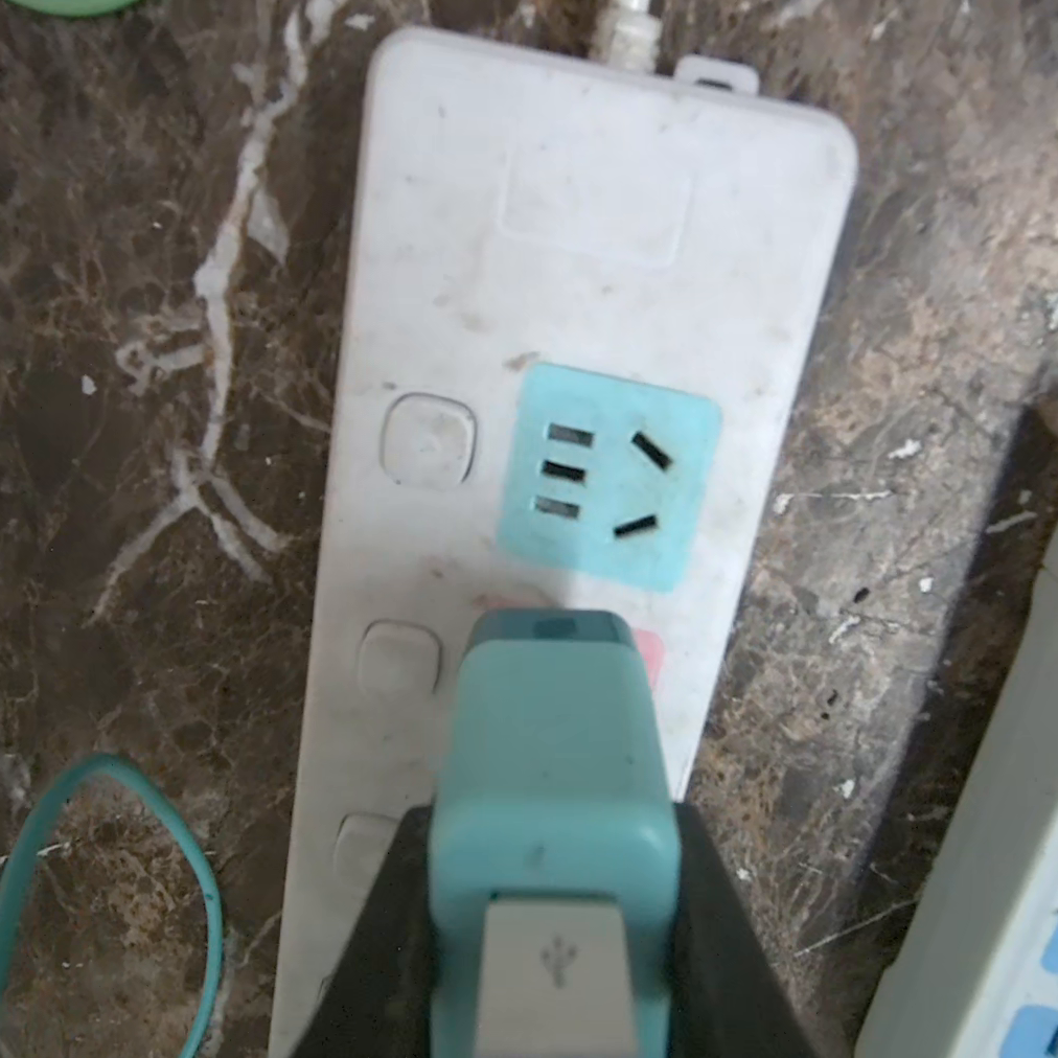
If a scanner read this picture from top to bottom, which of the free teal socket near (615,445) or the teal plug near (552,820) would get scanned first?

the free teal socket

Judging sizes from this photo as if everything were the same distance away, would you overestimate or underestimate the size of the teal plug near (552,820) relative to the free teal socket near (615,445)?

overestimate

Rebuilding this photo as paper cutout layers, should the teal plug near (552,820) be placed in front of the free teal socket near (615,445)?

yes

